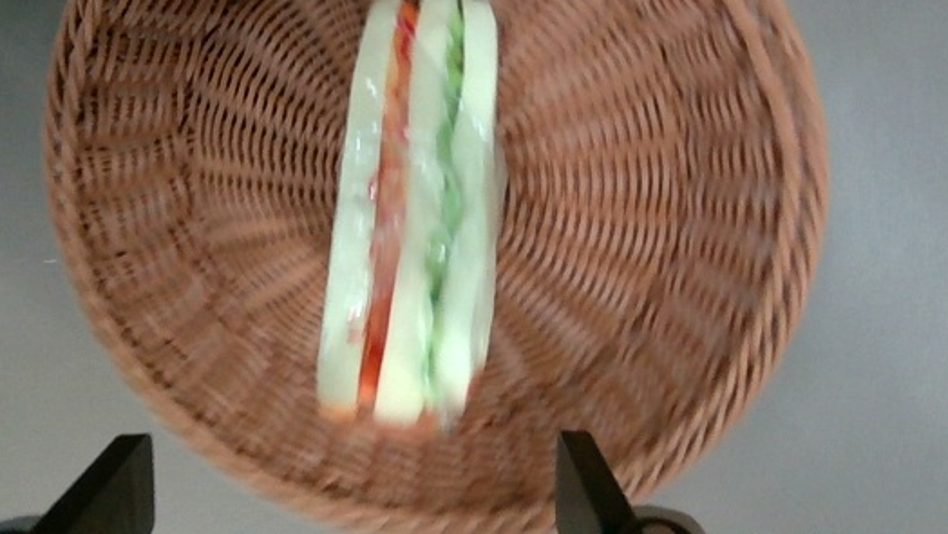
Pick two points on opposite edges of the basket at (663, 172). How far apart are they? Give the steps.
True size ≈ 28.5 cm
Edges: (78, 285), (795, 28)
Size in pixels = √((795 - 78)² + (285 - 28)²) = 762 px
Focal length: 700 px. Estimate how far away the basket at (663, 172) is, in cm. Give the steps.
Distance = focal length · true size / size in pixels = 700 · 28.5 / 762 = 26.2 cm
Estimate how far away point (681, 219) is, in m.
0.290
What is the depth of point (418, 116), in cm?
26.3
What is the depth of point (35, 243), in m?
0.347
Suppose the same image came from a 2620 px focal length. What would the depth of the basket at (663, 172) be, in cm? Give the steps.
Distance = focal length · true size / size in pixels = 2620 · 28.5 / 762 = 98.0 cm
